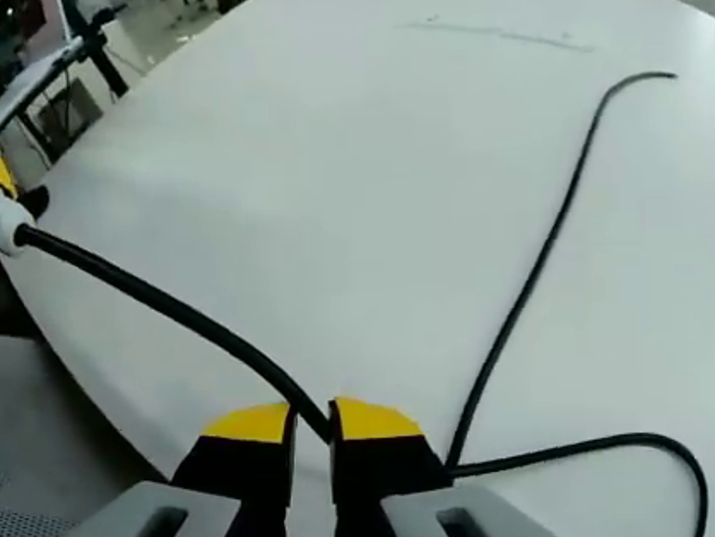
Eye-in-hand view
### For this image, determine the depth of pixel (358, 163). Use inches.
11.7

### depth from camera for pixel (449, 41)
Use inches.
15.4

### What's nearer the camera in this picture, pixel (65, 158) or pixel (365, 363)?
pixel (365, 363)

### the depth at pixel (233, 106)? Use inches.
15.4

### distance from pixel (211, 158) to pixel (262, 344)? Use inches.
8.7

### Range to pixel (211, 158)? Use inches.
13.4

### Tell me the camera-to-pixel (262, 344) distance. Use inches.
8.8

